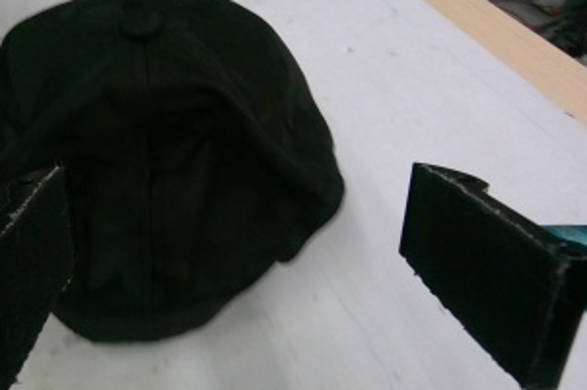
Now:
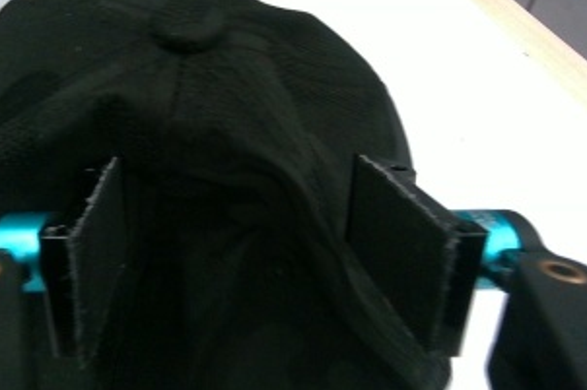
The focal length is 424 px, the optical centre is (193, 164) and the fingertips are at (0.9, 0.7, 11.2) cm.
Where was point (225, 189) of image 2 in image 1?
[190, 115]
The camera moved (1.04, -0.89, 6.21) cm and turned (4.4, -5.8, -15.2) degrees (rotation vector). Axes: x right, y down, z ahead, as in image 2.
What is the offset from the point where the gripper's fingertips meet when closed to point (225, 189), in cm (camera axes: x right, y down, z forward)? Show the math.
Same point in image 1: (190, 115)
Lens distortion: small
With the camera's turn undone = (190, 115) rotated by (-4.4, 5.8, 15.2) degrees = (241, 154)
Disparity in y = 154 − 189 = -35 px
Pixels from centre = 154 − 164 = -10 px
Depth = (focal length × move down − pixels from centre × move ahead) ÷ disparity = (424 × (-0.89) − (-10) × 6.21) ÷ (-35) = (-377.36 − (-62.1)) ÷ (-35) = -315.26 ÷ (-35) = 9.0 cm
Right of the camera = (x − centre x) × depth ÷ focal length = (225 − 193) × 9.0 ÷ 424 = 0.7 cm
Down from the camera = (y − centre y) × depth ÷ focal length = (189 − 164) × 9.0 ÷ 424 = 0.5 cm
Offset = (right, down, depth) − fingertips = (0.7, 0.5, 9.0) − (0.9, 0.7, 11.2) = (-0.2, -0.2, -2.2) cm
Would closing now pinch that exact spot? yes
